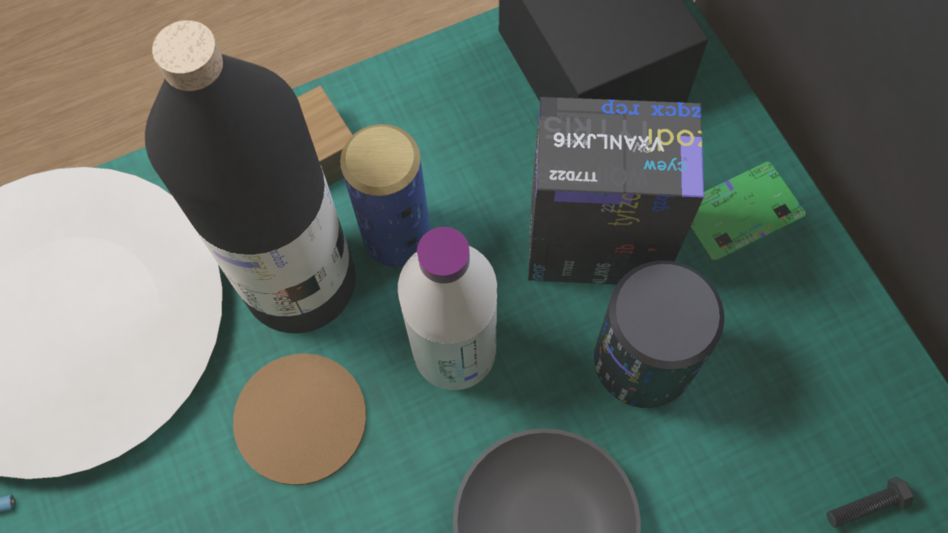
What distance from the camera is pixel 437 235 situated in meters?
0.573

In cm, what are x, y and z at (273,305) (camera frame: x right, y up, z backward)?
(-14.0, -2.7, -69.6)

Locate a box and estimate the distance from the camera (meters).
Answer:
(612, 186), 0.620 meters

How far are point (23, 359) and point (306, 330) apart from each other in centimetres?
21.2

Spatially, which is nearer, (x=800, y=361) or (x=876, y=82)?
(x=800, y=361)

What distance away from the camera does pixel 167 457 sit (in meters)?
0.720

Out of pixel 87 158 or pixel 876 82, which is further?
pixel 87 158

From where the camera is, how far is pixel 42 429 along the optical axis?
28.37 inches

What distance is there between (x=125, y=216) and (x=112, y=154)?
1.155m

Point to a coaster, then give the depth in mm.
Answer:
(299,419), 725 mm

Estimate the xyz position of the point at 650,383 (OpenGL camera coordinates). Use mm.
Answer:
(117, -77, -663)

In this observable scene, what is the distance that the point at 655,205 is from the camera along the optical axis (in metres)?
0.632

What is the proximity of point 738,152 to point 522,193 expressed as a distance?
0.178 meters

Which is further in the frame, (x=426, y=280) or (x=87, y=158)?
(x=87, y=158)

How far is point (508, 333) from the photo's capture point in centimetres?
75.1

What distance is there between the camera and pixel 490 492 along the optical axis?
699 mm

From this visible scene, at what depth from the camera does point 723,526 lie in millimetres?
696

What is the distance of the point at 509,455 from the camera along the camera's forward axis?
27.58 inches

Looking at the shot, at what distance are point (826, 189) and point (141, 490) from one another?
0.652m
